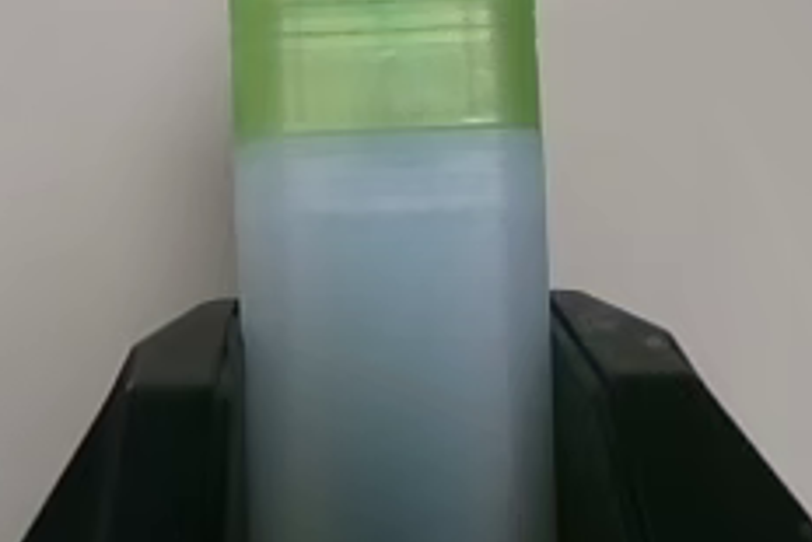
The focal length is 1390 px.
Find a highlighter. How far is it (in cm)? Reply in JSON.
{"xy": [383, 295], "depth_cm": 10.4}
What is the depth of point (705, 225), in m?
0.187
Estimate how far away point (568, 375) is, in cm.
10.2
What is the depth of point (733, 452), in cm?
9.3
